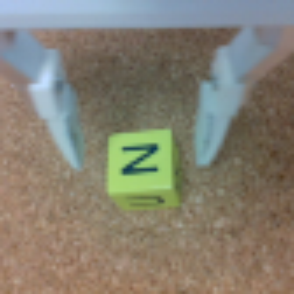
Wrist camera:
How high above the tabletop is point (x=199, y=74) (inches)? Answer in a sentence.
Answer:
Measured up from the tabletop, point (x=199, y=74) is at 0.0 inches.
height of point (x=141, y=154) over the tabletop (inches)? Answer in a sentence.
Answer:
Relative to the tabletop, the height of point (x=141, y=154) is 1.4 inches.
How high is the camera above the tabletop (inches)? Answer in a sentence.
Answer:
The lens's height over the tabletop is 8.3 inches.
